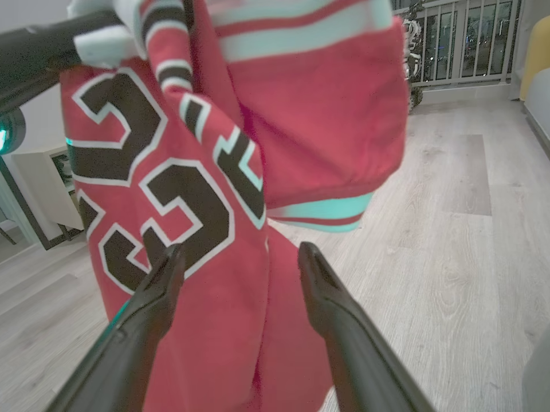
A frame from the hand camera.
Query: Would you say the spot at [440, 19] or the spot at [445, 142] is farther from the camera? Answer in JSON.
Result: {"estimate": "spot at [440, 19]"}
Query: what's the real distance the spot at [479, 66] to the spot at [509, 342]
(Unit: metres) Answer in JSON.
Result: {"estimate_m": 3.4}
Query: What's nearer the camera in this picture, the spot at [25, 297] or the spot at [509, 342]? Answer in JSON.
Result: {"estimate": "spot at [509, 342]"}
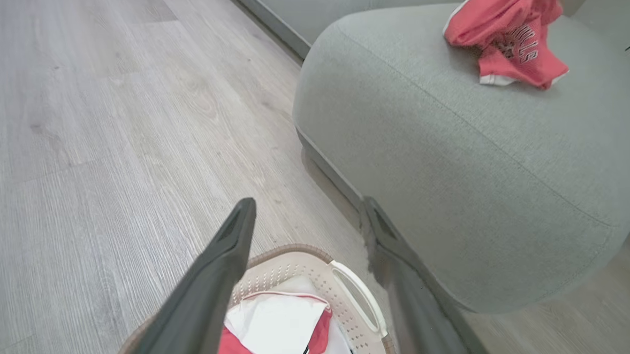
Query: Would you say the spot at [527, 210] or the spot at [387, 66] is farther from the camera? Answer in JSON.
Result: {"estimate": "spot at [387, 66]"}
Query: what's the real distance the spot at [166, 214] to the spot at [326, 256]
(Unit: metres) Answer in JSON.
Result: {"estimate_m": 0.4}
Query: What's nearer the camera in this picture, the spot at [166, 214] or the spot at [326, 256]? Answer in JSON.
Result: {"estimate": "spot at [326, 256]"}
